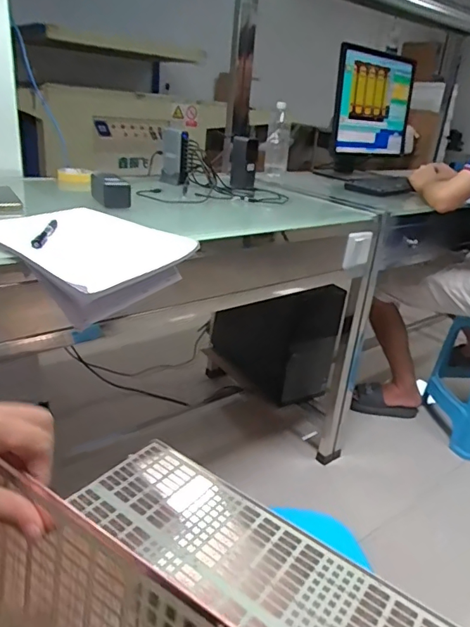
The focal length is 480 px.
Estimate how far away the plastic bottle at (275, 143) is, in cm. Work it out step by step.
Endpoints: (280, 101), (272, 177)
Physical size ≈ 25.2 cm
Apparent size = √((280 - 272)² + (177 - 101)²) = 76 px
Depth = focal length × physical size / apparent size = 480 × 25.2 / 76 = 159.2 cm
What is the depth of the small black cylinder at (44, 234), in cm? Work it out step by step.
Endpoints: (57, 221), (32, 247)
Physical size ≈ 5.2 cm
Apparent size = √((57 - 32)² + (247 - 221)²) = 36 px
Depth = focal length × physical size / apparent size = 480 × 5.2 / 36 = 69.3 cm
